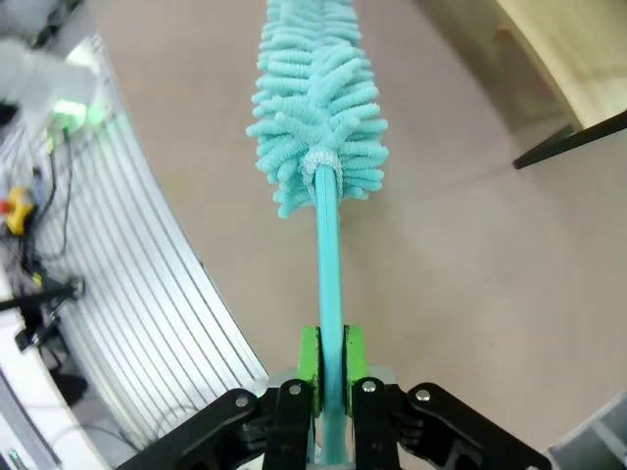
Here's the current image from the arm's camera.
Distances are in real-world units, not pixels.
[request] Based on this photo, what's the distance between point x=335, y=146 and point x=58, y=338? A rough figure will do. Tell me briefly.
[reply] Roughly 825 mm in a straight line.
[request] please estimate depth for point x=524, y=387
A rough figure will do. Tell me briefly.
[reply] The camera is 390 mm from point x=524, y=387.
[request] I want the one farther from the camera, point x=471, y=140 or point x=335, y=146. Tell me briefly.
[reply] Point x=471, y=140 is further away.
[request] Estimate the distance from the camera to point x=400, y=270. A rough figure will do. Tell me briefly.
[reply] 406 mm or so.
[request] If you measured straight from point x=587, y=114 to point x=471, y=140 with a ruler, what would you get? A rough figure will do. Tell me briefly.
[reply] Somewhere around 174 mm.
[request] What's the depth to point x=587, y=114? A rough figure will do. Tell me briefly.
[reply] The camera is 209 mm from point x=587, y=114.
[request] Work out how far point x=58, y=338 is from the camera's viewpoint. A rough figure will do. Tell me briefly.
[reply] 654 mm.
